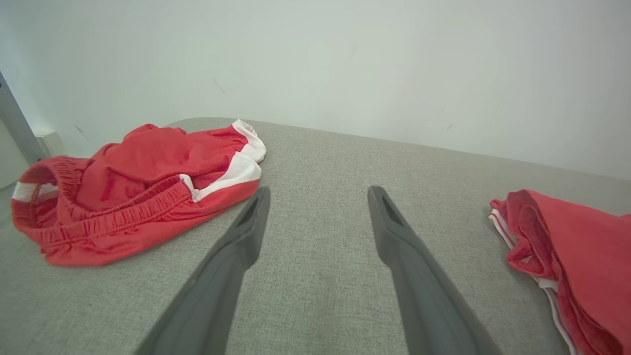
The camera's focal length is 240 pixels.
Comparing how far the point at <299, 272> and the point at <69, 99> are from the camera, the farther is the point at <69, 99>.
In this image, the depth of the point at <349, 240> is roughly 8.9 in.
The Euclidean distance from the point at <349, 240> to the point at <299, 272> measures 2.2 in.
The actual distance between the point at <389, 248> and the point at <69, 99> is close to 38.3 in.
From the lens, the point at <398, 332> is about 6.6 in away.
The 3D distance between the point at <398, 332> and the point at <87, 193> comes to 11.7 in.
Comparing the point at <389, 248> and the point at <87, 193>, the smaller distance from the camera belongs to the point at <389, 248>.
